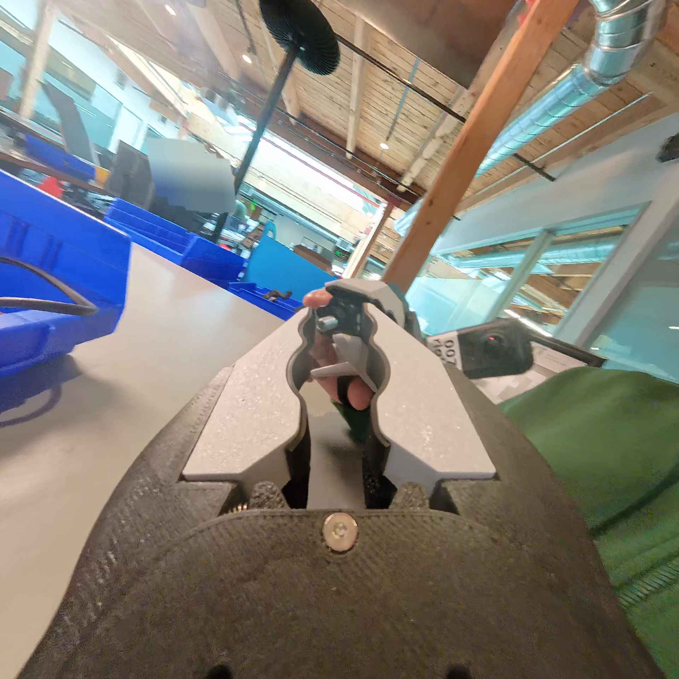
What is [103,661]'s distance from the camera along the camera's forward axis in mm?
38

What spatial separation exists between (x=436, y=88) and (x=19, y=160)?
12.703ft

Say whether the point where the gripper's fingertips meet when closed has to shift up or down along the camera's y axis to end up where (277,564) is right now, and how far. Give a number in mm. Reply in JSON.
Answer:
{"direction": "down", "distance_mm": 52}

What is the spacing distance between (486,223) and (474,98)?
67.12 inches

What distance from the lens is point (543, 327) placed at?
3226 millimetres

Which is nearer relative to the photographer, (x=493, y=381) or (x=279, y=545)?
(x=279, y=545)

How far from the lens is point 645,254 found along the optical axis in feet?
5.705

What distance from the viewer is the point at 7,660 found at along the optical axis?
9.0 centimetres

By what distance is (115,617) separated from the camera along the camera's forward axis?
0.135ft

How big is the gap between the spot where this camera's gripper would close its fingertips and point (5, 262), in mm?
233

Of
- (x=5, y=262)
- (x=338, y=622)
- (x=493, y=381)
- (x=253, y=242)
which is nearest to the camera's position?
(x=338, y=622)

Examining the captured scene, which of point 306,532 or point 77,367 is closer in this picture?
point 306,532

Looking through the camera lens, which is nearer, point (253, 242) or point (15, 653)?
point (15, 653)

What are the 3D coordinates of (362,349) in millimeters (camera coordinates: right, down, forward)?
(11, 5, 140)

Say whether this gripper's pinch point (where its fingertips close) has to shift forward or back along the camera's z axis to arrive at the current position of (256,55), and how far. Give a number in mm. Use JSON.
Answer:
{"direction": "forward", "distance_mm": 4195}

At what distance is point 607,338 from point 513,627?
242.3 cm

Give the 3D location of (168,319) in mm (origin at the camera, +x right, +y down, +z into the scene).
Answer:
(-219, -26, 366)

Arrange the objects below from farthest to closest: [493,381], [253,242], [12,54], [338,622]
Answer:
[12,54] > [253,242] > [493,381] > [338,622]

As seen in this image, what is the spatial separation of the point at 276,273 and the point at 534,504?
916 millimetres

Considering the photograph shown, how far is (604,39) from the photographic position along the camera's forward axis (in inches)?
53.61

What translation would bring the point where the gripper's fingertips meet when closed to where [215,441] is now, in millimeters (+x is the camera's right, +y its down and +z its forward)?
(-31, 41, -82)

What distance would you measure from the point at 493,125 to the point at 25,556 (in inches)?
85.14

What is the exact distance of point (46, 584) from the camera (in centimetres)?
10.8

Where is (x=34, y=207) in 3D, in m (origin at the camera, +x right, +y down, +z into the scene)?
(-0.218, -0.094, 0.204)

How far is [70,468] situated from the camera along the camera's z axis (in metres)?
0.149

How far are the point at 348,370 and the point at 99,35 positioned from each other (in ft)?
24.575

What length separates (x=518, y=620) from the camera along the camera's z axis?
4.1 centimetres
